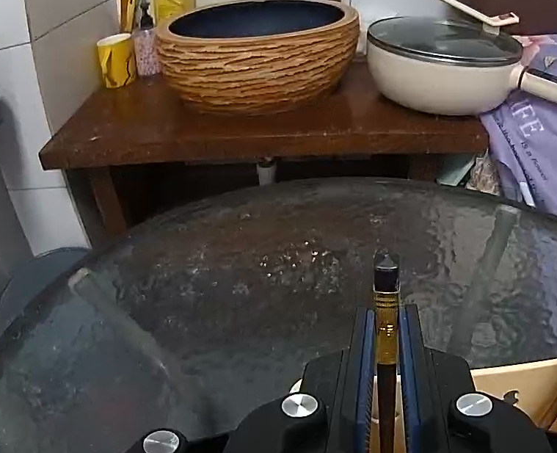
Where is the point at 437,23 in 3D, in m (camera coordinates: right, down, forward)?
(0.286, -0.387, 0.754)

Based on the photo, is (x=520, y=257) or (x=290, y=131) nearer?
(x=520, y=257)

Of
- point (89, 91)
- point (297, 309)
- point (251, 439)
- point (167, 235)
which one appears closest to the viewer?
point (251, 439)

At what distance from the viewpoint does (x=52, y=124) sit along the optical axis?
781 millimetres

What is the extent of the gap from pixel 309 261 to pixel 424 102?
1.248 ft

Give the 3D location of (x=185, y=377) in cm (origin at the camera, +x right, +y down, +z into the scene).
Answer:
(-8.4, 12.7, 36.9)

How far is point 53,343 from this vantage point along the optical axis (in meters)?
0.401

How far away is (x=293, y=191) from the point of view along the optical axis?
57.4 cm

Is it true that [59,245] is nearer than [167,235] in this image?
No

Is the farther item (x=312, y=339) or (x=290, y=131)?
(x=290, y=131)

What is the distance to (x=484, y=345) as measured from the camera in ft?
1.180

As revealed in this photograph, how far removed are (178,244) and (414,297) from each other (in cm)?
26.4

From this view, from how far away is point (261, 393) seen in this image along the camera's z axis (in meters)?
0.350

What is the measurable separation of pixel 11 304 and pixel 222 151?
543 millimetres

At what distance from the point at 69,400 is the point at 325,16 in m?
0.808

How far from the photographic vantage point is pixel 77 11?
81.1 cm

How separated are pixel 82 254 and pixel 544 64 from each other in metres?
0.977

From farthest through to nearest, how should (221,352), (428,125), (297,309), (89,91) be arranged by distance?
1. (89,91)
2. (428,125)
3. (297,309)
4. (221,352)

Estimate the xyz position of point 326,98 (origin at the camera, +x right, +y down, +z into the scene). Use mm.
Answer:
(81, -229, 788)

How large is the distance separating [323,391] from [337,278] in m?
0.360

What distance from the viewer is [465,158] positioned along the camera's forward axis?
726mm

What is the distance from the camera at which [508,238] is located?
1.530 ft

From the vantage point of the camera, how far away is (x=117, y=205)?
31.96 inches
